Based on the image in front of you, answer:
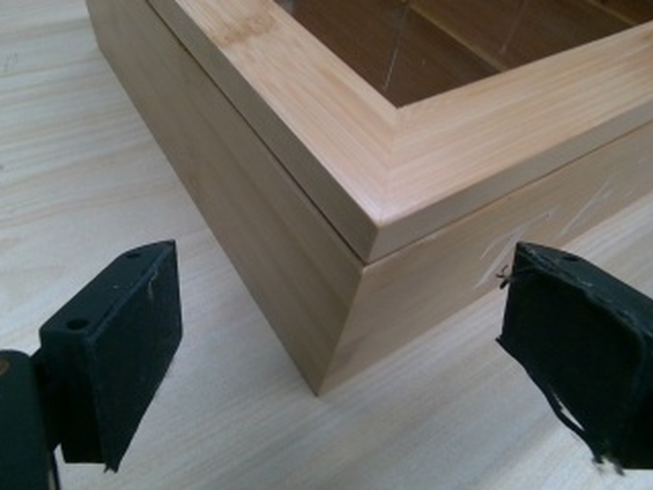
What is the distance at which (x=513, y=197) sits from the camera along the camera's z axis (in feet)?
0.337

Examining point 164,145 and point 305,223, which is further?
point 164,145

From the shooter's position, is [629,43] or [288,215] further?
[629,43]

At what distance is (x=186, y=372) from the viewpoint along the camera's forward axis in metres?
0.142

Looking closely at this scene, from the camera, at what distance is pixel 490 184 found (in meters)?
0.093

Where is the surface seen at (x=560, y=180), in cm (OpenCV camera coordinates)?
(6.1, -1.7, 12.0)

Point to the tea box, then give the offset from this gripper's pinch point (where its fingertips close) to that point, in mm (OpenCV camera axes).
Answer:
[352,235], offset (1, -9, -29)

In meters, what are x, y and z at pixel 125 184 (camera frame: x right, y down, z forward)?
(-0.087, -0.026, 0.187)

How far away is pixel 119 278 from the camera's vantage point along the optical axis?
7.8 centimetres

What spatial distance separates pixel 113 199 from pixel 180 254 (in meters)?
0.042

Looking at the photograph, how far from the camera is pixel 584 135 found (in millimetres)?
104

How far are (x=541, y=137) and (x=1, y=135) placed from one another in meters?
0.221

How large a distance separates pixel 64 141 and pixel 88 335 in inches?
6.75

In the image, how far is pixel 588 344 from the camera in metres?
0.076

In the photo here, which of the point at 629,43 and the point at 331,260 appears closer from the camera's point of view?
the point at 331,260

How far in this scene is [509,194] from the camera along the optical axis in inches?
4.11

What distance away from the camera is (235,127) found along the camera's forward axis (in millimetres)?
115

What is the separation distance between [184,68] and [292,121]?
61 millimetres
